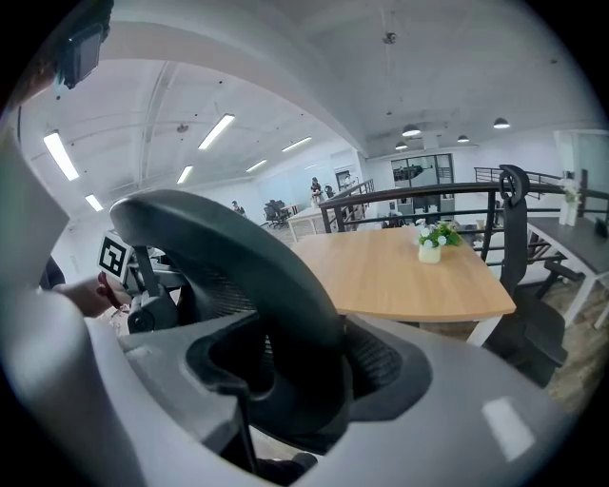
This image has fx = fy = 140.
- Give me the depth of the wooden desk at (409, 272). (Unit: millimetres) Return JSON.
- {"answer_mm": 543}
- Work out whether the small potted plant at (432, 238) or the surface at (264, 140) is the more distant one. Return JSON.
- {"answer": "surface at (264, 140)"}
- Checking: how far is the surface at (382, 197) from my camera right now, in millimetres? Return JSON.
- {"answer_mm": 1150}
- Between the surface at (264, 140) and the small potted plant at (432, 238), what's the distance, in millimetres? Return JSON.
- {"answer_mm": 5946}
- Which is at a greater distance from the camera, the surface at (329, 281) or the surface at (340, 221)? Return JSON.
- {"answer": "surface at (340, 221)"}
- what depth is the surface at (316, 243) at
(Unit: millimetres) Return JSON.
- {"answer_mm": 1161}
